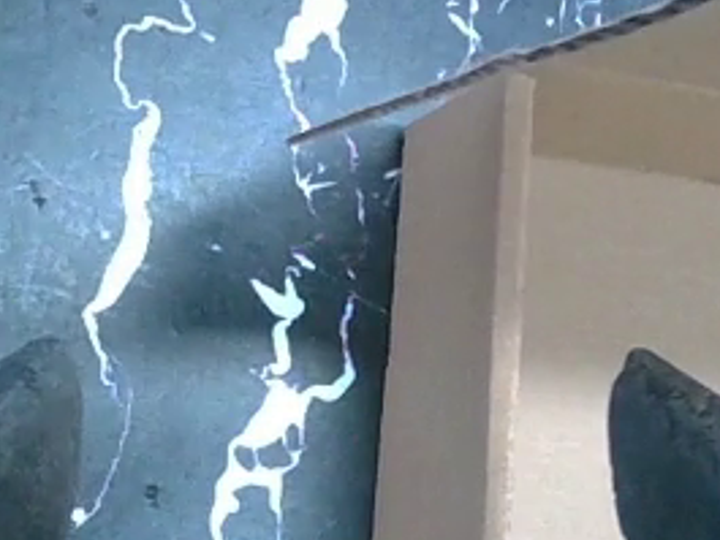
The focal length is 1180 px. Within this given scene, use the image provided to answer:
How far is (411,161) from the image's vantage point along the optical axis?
0.270 metres

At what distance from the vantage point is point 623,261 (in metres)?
0.296

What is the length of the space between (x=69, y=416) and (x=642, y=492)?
7.0cm

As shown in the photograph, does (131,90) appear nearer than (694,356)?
Yes

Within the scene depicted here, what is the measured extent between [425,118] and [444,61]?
0.028 m

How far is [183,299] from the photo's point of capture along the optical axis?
26.4cm

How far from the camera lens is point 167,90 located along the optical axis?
0.266 m

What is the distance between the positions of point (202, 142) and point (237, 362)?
0.166 ft

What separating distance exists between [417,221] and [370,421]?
0.159 feet

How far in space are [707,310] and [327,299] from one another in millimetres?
101

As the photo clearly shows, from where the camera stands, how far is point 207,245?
266mm

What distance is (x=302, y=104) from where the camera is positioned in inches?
10.85

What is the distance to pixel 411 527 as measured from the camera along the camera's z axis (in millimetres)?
250

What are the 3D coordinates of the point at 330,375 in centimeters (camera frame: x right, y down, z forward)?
(-0.7, 2.4, 27.2)

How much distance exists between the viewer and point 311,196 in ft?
0.900

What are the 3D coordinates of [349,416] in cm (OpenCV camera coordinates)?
(-0.2, 3.4, 27.3)

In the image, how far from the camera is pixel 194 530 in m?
0.260

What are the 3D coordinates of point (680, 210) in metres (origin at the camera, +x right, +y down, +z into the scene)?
(0.082, -0.016, 0.302)

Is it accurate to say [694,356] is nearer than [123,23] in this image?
No

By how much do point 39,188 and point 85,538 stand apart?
76 millimetres
